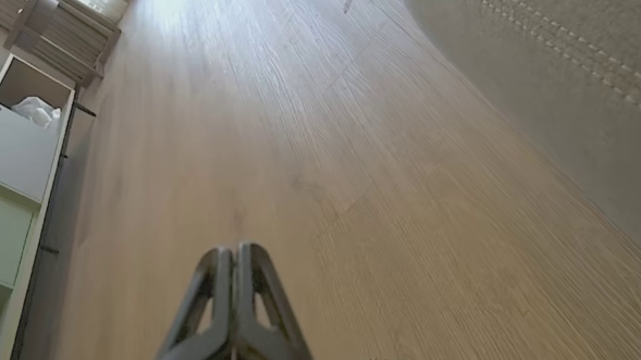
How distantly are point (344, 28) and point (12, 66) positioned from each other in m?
2.07

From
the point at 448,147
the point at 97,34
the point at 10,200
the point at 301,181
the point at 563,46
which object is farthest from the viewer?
the point at 97,34

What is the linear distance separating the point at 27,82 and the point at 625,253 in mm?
2672

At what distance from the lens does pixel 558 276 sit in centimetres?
58.2

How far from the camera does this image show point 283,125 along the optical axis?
1.14 m

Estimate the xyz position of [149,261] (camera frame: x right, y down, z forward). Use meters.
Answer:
(-0.441, 0.214, 1.355)

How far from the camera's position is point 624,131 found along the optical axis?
21.7 centimetres

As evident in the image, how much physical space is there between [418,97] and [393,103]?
0.162 feet

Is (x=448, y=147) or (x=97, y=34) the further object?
(x=97, y=34)

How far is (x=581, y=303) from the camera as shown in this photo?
1.814ft

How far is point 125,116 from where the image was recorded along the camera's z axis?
2225 millimetres

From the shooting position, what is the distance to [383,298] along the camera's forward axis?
2.390ft

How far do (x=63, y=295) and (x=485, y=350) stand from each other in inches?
63.12

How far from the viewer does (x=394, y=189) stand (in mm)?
809

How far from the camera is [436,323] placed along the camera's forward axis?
65.6 cm

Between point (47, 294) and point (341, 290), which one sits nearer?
point (341, 290)

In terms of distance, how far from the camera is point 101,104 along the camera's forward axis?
9.080 ft

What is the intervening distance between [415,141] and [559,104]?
0.57 meters

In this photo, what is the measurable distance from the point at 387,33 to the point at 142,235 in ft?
2.92

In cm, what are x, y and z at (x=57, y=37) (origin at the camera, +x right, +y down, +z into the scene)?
(-160.0, -87.3, 308.3)

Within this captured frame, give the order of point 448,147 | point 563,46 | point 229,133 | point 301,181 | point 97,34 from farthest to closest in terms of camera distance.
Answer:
point 97,34 > point 229,133 > point 301,181 > point 448,147 > point 563,46

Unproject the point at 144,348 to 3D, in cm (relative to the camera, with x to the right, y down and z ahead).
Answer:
(-39.1, 37.7, 116.2)

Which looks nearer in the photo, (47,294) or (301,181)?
(301,181)
